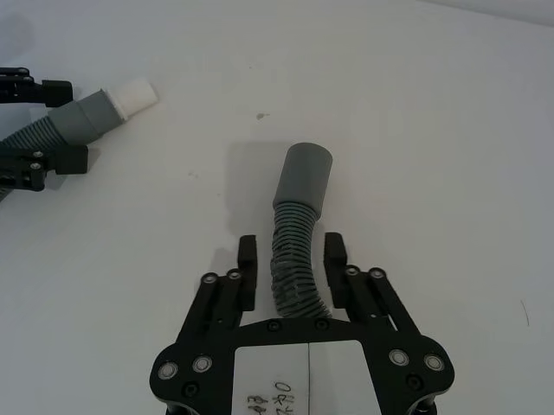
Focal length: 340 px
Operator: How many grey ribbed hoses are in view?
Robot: Two hoses
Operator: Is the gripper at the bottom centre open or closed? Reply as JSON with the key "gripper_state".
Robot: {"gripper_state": "open"}
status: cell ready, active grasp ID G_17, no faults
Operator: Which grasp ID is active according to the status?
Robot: The active grasp ID is G_17.
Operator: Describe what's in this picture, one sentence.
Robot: A black gripper with its fingers apart is positioned around a grey ribbed hose on a pale surface, and another black gripper at the left edge is by a similar hose with a white end.
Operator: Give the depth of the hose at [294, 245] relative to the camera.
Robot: ~15.8 cm.
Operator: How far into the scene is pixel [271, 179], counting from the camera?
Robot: ~20.6 cm.
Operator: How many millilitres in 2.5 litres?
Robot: 2.5 litres is 2500 millilitres.
